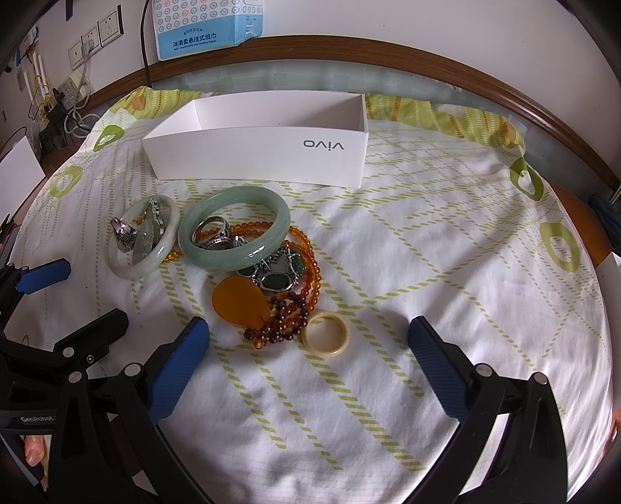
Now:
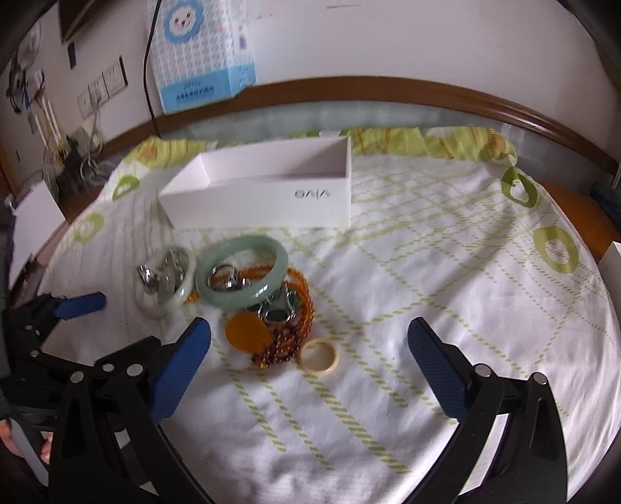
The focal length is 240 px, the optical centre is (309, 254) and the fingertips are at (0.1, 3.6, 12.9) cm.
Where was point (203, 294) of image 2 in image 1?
[186, 252]
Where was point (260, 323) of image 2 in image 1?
[256, 290]
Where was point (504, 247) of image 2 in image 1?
[516, 233]
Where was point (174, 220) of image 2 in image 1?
[158, 169]
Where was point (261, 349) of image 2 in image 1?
[257, 323]
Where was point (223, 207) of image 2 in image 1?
[216, 154]
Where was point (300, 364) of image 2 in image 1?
[304, 343]
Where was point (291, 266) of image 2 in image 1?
[293, 224]
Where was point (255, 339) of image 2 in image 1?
[250, 311]
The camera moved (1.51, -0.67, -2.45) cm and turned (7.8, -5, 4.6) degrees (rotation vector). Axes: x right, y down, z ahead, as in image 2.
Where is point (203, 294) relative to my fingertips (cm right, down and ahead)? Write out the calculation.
Match in image 1: (186, 252)
Lens distortion: small
Without the rotation = (186, 252) rotated by (-7.8, 5, -4.6) degrees = (212, 293)
Parallax in x = 212 − 203 = 9 px, too small to triangulate
Depth ≈ 15.3 cm
Right of the camera ≈ -7.3 cm
Down from the camera ≈ 2.8 cm
Offset = (right, down, depth) − fingertips = (-7.3, 2.8, 15.3) − (0.1, 3.6, 12.9) = (-7.4, -0.8, 2.4) cm
Is that point where the fingertips would close? no
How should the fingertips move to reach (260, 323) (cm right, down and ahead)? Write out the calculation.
Match in image 1: (256, 290)
Lens distortion: small
Without the rotation = (256, 290) rotated by (-7.8, 5, -4.6) degrees = (281, 327)
Parallax in x = 281 − 260 = 21 px
Pixels from centre = 281 − 309 = -28 px
Depth = (focal length × move right − pixels from centre × move ahead) / parallax = (240 × 1.51 − (-28) × (-2.45)) / 21 = (362.4 − 68.6) / 21 = 293.8 / 21 = 14.0 cm
Right of the camera ≈ -3.0 cm
Down from the camera ≈ 4.2 cm
Offset = (right, down, depth) − fingertips = (-3.0, 4.2, 14.0) − (0.1, 3.6, 12.9) = (-3.1, 0.6, 1.1) cm
Is that point where the fingertips would close? maybe
